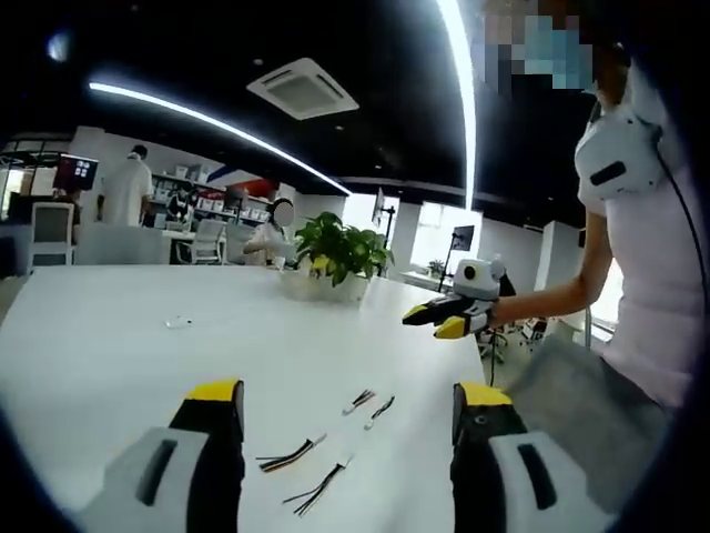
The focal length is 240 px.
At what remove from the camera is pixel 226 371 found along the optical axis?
293mm

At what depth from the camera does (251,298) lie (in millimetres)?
680

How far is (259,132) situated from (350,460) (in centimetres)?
457.4

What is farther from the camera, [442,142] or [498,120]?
[442,142]

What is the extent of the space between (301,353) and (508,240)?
5572mm

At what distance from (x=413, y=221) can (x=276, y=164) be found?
143.32 inches

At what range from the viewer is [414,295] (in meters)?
1.392

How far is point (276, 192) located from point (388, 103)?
4625 millimetres

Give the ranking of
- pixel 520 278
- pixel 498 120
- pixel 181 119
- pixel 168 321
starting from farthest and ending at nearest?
pixel 520 278 > pixel 181 119 > pixel 498 120 > pixel 168 321

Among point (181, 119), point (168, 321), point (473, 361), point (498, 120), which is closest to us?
point (168, 321)

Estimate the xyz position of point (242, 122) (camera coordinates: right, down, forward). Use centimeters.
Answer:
(-186.2, -258.2, 299.8)

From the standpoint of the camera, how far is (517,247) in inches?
172.19

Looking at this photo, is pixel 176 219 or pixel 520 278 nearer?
pixel 176 219

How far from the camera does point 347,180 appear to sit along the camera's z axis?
17.950 ft

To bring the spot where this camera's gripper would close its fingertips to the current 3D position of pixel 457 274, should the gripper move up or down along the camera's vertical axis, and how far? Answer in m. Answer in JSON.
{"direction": "up", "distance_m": 0.053}

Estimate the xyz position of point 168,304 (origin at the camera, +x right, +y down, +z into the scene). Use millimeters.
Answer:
(-450, 69, 437)

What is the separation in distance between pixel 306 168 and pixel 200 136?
8.575ft

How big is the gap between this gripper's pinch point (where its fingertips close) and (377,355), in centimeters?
37.7

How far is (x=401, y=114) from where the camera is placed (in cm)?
241.4

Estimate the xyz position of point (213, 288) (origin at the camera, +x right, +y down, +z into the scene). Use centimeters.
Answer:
(-46.1, 3.9, 67.7)

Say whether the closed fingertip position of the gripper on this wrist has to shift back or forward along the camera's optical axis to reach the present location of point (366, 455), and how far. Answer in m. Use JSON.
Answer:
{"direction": "forward", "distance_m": 0.076}

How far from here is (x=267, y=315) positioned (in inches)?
22.52

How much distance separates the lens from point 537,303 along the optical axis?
33.9 centimetres

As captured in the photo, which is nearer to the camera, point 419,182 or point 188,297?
point 188,297

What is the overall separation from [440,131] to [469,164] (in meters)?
0.690

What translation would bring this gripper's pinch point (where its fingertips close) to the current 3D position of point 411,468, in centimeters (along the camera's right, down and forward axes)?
(6.5, 15.7, 6.1)

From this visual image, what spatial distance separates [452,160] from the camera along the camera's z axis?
10.975ft
